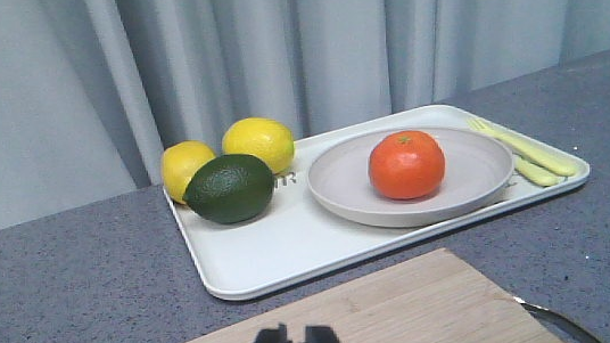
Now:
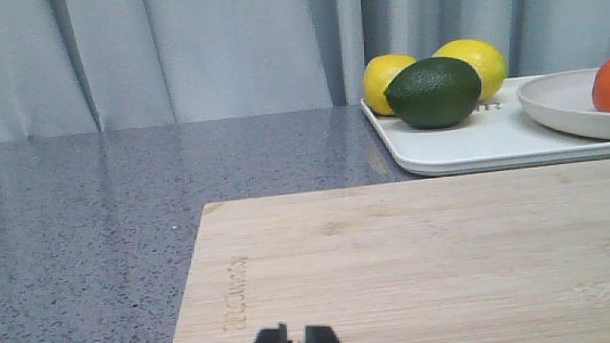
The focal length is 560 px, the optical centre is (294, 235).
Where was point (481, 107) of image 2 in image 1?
[279, 181]
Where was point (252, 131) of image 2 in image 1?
[51, 244]
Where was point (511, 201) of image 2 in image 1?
out of view
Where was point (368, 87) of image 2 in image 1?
[167, 179]
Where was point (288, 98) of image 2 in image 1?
[86, 189]
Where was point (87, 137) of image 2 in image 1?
out of view
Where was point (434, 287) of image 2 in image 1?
out of view
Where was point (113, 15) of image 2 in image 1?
out of view
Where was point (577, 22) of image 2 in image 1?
[351, 75]
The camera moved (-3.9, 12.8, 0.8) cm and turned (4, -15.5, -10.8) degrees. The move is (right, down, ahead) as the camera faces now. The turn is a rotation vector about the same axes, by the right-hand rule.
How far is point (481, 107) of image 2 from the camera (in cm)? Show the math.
Match in image 1: (279, 181)
Lens distortion: small
Corrected for the turn = (279, 181) rotated by (-4, 15.5, 10.8) degrees = (439, 232)
Disparity in y = 232 - 107 = 125 px
Pixels from centre = 232 - 235 = -3 px
Depth = (focal length · move down - pixels from centre · move ahead) / disparity = (560 · 12.8 - (-3) · 0.8) / 125 = (7168 - (-2.4)) / 125 = 7170.4 / 125 = 57.4 cm
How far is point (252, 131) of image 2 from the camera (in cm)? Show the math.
Match in image 1: (51, 244)
Lens distortion: small
Corrected for the turn = (51, 244) rotated by (-4, 15.5, 10.8) degrees = (214, 252)
Disparity in y = 252 - 131 = 121 px
Pixels from centre = 252 - 235 = 17 px
Depth = (focal length · move down - pixels from centre · move ahead) / disparity = (560 · 12.8 - 17 · 0.8) / 121 = (7168 - 13.6) / 121 = 7154.4 / 121 = 59.1 cm
